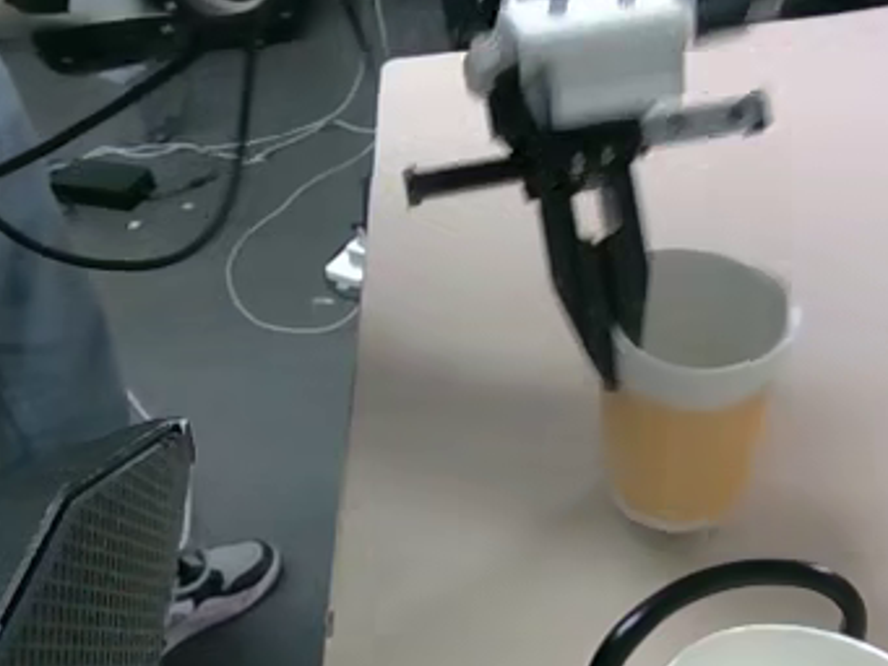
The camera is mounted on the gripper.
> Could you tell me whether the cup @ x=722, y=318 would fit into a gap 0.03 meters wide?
No
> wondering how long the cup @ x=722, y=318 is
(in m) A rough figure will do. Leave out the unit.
0.10
